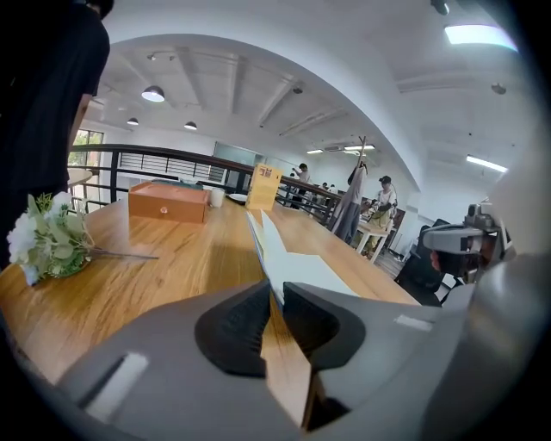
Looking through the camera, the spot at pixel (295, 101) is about three hundred twenty-four centimetres away.
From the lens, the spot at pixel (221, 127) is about four hundred eighty-three centimetres away.
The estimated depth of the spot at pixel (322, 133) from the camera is four hundred forty-six centimetres.
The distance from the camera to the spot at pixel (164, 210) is thirty-one centimetres.
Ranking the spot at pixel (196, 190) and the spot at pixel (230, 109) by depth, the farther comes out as the spot at pixel (230, 109).
